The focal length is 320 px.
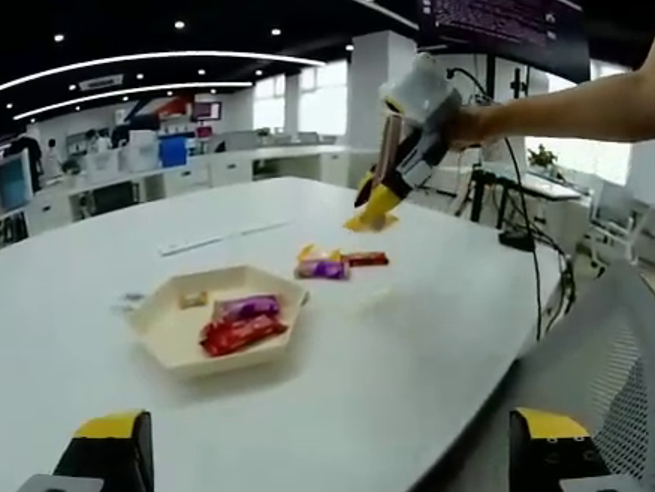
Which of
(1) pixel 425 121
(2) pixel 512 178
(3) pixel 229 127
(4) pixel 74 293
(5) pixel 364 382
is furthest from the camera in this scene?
(3) pixel 229 127

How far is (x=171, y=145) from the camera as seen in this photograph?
2.268 meters

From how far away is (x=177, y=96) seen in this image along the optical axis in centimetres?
577.3

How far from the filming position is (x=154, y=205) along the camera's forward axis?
0.980 meters

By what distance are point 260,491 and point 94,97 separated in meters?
7.592

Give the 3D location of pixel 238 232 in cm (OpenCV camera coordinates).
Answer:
(-19.8, -3.2, 69.0)

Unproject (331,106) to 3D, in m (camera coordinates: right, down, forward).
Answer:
(0.064, -2.600, 5.508)

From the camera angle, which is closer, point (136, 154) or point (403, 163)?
point (403, 163)

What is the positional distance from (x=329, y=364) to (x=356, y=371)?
0.029 metres

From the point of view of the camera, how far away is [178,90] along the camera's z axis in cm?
573.5

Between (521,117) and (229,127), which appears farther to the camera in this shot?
(229,127)

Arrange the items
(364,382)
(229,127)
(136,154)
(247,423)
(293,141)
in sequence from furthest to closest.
(229,127) > (293,141) > (136,154) > (364,382) > (247,423)

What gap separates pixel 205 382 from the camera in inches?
10.56

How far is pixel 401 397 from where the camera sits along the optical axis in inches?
10.13

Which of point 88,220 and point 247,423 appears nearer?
point 247,423

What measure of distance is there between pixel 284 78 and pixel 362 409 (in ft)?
21.804

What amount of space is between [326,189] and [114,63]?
19.056ft

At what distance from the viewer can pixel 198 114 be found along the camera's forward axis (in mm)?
4820

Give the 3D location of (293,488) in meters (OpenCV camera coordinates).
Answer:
(-0.024, 0.166, 0.171)

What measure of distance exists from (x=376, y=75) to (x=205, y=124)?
10.269ft

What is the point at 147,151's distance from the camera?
2169 mm

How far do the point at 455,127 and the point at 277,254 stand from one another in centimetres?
37.2

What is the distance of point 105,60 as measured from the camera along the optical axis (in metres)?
3.395
